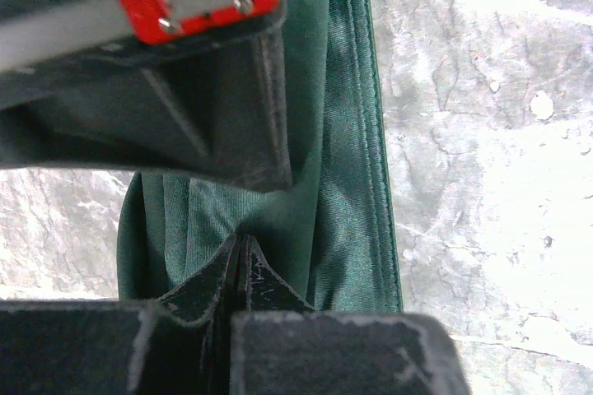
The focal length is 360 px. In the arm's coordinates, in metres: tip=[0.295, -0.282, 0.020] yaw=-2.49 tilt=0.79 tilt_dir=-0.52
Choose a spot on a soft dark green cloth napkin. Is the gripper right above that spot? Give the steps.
Soft dark green cloth napkin: pixel (320, 222)
Where the gripper would land: (251, 236)
Error right in the picture: about 0.031 m
Error up in the picture: about 0.009 m
Picture right, in the arm's axes = (cos(yaw), sin(yaw)) = (cos(-2.49), sin(-2.49)) = (-0.795, -0.606)
Picture up, in the arm's axes = (-sin(yaw), cos(yaw)) = (0.606, -0.795)
Move = error right * picture right + error up * picture up = 0.031 * (-0.795, -0.606) + 0.009 * (0.606, -0.795) = (-0.019, -0.026) m
Target = tip + move = (0.295, -0.282) + (-0.019, -0.026) = (0.276, -0.308) m
Length of the move = sqrt((-0.019)^2 + (-0.026)^2) = 0.032 m
Lined up (within 0.02 m)? 0.032 >= 0.02, so no
